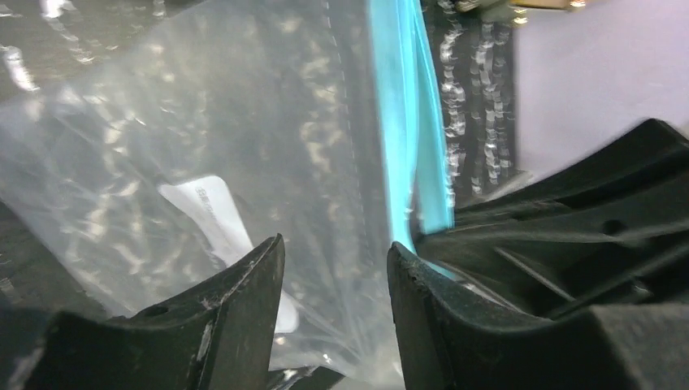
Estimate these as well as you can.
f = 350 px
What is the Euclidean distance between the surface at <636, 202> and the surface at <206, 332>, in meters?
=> 0.169 m
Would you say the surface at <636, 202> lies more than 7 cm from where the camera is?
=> yes
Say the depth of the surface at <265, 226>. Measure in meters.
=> 0.368 m
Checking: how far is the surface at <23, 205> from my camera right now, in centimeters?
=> 23.9 cm
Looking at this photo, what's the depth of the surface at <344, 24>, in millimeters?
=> 395 mm
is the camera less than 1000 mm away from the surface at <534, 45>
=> yes
